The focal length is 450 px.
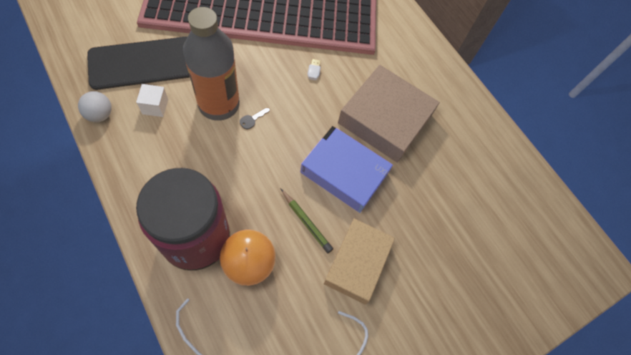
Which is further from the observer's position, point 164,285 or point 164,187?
point 164,285

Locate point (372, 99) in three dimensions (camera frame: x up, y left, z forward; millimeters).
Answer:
(107, -78, 613)

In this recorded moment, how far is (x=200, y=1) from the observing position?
680mm

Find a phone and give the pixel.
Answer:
[137,63]

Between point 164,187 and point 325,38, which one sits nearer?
point 164,187

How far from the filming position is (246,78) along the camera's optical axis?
651 mm

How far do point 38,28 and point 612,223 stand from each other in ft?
5.722

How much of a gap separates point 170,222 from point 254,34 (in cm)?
35.4

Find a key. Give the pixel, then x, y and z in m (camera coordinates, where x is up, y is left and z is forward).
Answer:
(251,119), at (0.080, 0.089, 0.621)

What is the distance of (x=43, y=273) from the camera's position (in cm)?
132.0

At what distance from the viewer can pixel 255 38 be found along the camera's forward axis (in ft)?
2.205

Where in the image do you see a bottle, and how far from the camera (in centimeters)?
(211, 66), 51.3 centimeters

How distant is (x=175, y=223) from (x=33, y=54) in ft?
5.152

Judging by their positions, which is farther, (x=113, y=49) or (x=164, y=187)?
(x=113, y=49)

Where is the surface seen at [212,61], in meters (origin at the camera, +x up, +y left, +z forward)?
(0.133, 0.118, 0.509)

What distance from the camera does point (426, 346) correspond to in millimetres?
522

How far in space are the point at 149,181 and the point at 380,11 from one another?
47.9 centimetres

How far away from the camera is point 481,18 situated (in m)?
1.485

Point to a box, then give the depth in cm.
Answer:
(345, 168), 57.5 cm

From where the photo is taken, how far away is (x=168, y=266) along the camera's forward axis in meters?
0.532

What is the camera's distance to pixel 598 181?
5.321 feet
